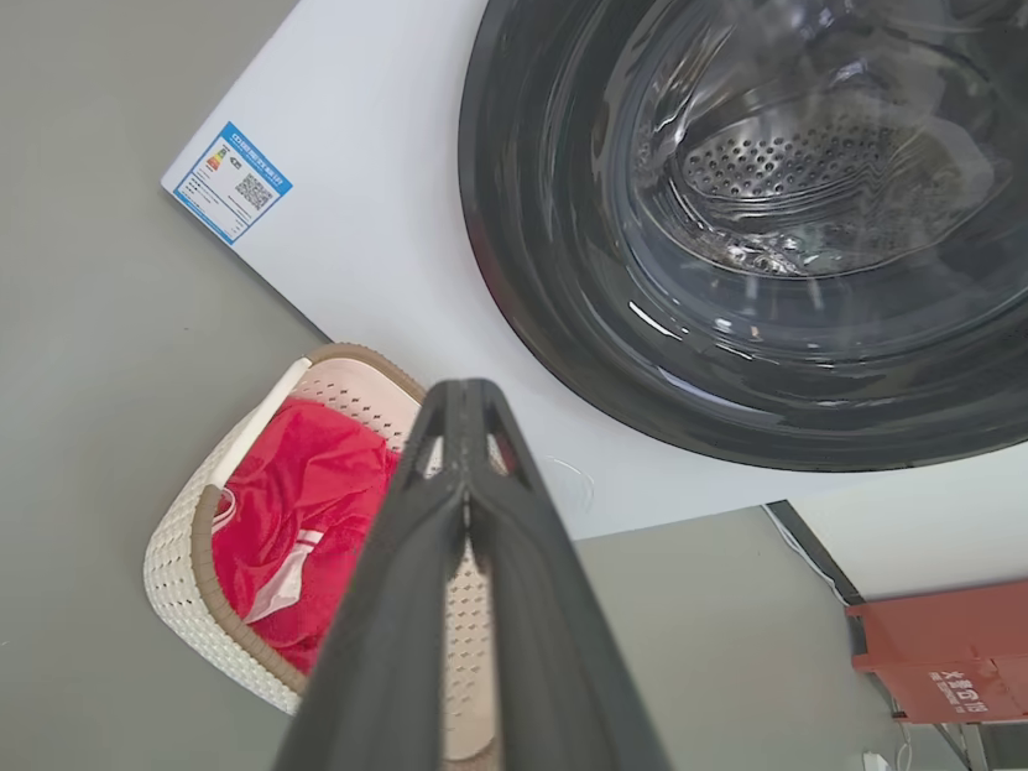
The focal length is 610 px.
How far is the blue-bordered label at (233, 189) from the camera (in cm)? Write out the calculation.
True size ~ 7.4 cm
Edges: (200, 156), (260, 216)
Apparent size = sqrt((260 - 200)**2 + (216 - 156)**2) = 85 px
Depth = focal length * true size / apparent size = 610 * 7.4 / 85 = 53.1 cm
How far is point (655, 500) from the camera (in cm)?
62.7
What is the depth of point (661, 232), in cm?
48.7
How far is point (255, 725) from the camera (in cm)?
46.8
